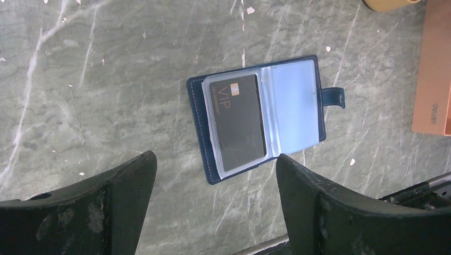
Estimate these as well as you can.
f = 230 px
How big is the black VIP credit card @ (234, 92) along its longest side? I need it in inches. 3.4
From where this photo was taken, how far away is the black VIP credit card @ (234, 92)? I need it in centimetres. 21.5
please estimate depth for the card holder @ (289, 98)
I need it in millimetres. 243
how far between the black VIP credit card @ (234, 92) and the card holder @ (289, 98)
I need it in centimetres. 6.5
